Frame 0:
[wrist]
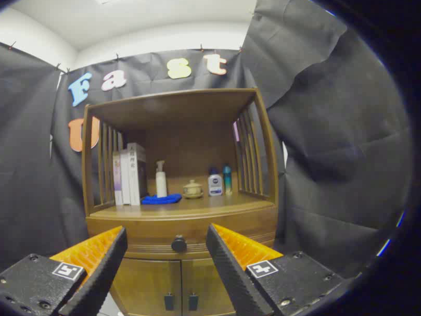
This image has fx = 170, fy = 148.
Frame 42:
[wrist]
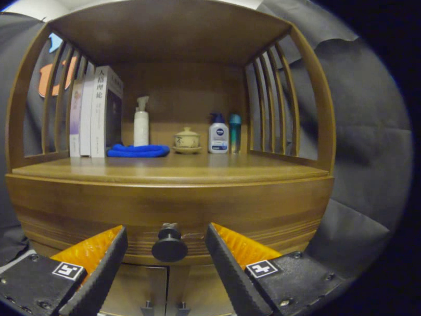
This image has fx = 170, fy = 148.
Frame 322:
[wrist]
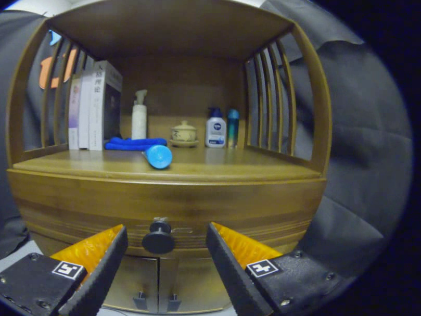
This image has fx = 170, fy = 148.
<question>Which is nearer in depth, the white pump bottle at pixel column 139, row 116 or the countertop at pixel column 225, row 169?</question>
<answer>Closer: the countertop</answer>
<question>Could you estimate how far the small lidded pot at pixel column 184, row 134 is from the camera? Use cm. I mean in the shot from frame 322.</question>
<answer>Depth: 44.8 centimetres.</answer>
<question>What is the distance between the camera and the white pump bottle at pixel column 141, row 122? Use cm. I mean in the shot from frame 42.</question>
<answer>43.3 centimetres or so.</answer>
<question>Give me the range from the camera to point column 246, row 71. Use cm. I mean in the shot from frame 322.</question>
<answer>Estimated at 50.7 centimetres.</answer>
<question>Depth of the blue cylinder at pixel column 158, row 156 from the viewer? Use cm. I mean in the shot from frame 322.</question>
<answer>Estimated at 20.1 centimetres.</answer>
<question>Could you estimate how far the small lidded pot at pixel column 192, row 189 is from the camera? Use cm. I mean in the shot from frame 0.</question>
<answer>Depth: 67.0 centimetres.</answer>
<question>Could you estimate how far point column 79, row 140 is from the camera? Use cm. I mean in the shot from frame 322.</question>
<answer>About 31.6 centimetres from the camera.</answer>
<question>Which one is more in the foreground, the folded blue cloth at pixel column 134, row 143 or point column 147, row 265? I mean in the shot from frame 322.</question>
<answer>Point column 147, row 265 is the nearer one.</answer>
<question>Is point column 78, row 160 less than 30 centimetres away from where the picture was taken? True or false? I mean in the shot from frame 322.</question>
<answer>true</answer>
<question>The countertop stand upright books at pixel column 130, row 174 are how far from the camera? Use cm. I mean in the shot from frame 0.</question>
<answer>Estimated at 56.9 centimetres.</answer>
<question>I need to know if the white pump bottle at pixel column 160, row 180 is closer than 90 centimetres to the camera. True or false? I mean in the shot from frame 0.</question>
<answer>true</answer>
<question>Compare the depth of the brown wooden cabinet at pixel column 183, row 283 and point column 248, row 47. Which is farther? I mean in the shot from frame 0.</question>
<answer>Point column 248, row 47, it's more distant.</answer>
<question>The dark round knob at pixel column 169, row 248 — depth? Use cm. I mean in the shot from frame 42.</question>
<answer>I'd say 12.5 centimetres.</answer>
